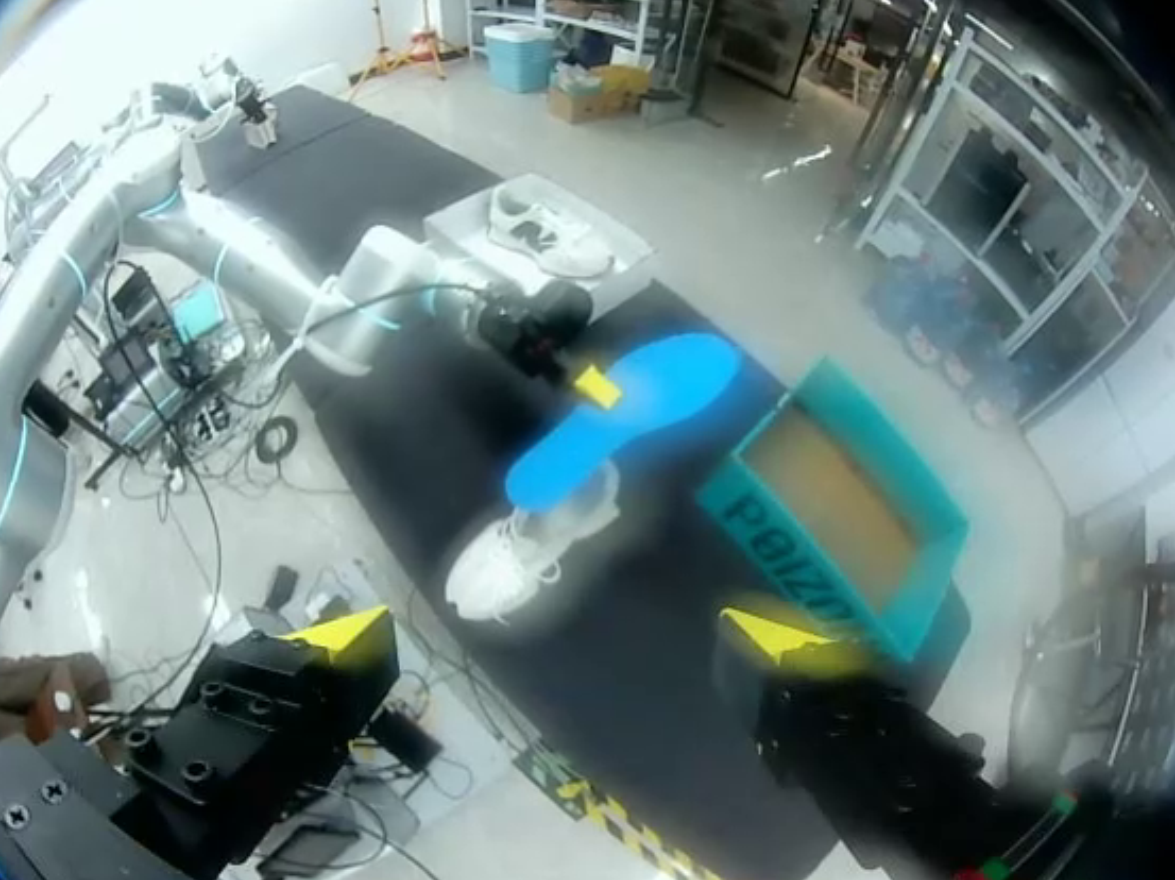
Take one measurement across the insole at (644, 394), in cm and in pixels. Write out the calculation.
True span ≈ 25.3 cm
Edges: (507, 484), (726, 342)
Span in the image = √((726 - 507)² + (484 - 342)²) = 261 px
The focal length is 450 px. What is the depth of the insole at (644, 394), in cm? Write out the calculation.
Distance from the camera = focal length · true span / span in the image = 450 · 25.3 / 261 = 43.6 cm
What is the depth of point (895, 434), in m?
0.578
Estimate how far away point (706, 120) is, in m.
2.845
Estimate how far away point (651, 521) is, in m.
0.658
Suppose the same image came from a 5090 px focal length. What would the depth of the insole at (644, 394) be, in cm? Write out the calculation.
Distance from the camera = focal length · true span / span in the image = 5090 · 25.3 / 261 = 493.4 cm
